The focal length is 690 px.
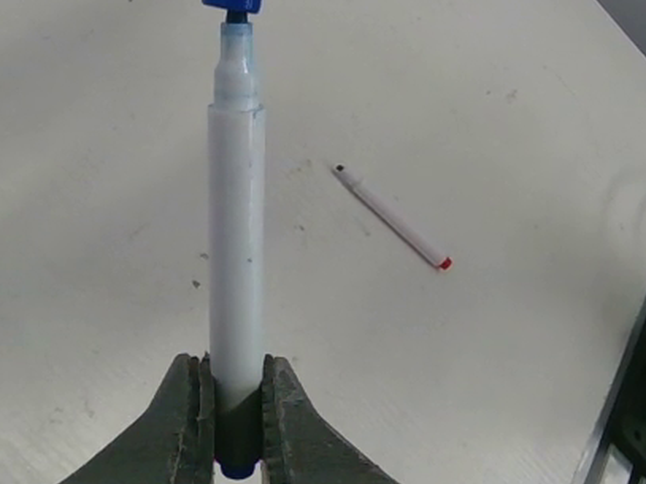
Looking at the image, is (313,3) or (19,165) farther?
(313,3)

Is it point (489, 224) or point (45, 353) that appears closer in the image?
point (45, 353)

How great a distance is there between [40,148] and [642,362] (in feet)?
1.31

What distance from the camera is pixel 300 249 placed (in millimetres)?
360

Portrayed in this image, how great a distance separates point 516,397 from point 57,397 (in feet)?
0.85

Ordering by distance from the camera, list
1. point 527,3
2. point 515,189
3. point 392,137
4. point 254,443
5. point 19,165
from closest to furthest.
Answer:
1. point 254,443
2. point 19,165
3. point 392,137
4. point 515,189
5. point 527,3

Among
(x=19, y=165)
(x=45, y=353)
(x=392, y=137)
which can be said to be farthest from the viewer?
(x=392, y=137)

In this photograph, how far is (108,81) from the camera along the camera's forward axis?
13.23 inches

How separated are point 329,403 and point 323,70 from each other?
0.665 ft

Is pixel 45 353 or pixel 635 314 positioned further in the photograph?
pixel 635 314

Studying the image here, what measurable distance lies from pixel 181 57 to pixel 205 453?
0.30 m

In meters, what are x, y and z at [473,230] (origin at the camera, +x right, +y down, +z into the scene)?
(0.092, -0.006, 0.441)

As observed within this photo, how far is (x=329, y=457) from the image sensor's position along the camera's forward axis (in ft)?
0.29

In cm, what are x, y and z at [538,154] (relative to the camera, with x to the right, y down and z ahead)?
(15.1, -6.1, 51.2)

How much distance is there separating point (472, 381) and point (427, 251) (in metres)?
0.08

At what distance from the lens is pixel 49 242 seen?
287mm

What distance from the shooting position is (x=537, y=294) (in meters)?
0.45

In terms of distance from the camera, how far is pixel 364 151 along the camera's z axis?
0.42m

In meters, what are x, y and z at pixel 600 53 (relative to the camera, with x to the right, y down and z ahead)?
(0.233, -0.159, 0.622)

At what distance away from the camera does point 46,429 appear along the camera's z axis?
0.839 ft

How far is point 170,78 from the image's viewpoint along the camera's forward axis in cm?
35.8

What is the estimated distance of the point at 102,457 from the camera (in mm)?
88
